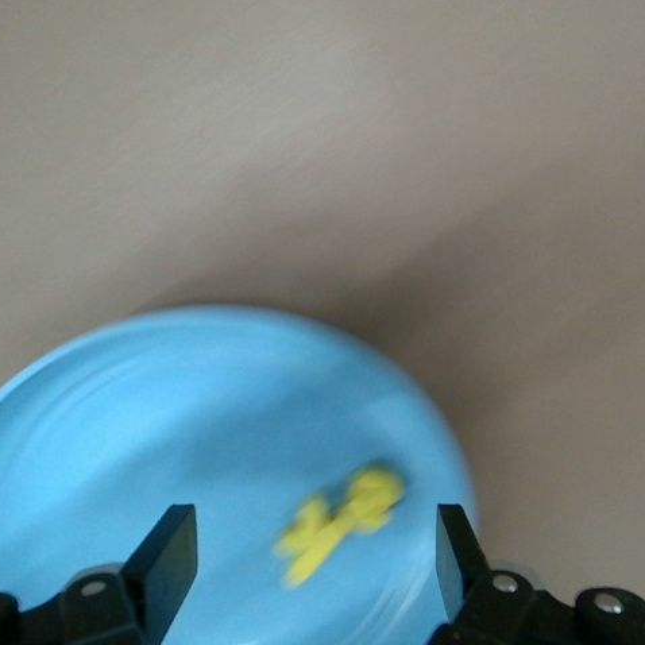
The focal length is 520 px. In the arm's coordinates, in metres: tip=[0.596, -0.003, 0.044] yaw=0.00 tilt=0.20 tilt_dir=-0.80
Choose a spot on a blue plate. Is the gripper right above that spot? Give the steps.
Blue plate: pixel (115, 414)
Spot straight below the gripper: (307, 457)
Gap right in the picture ~ -0.071 m
Gap up in the picture ~ 0.023 m
Picture right, in the arm's axes = (cos(yaw), sin(yaw)) = (cos(0.00), sin(0.00)) = (1.000, 0.000)
Picture up, in the arm's axes = (-sin(yaw), cos(yaw)) = (0.000, 1.000)
Move = gap right * picture right + gap up * picture up = -0.071 * (1.000, 0.000) + 0.023 * (0.000, 1.000) = (-0.071, 0.023) m
Goal = tip + move = (0.596, -0.003) + (-0.071, 0.023) = (0.525, 0.020) m
Distance to move = sqrt((-0.071)**2 + 0.023**2) = 0.075 m
Lined up (within 0.02 m)? 0.075 >= 0.02, so no
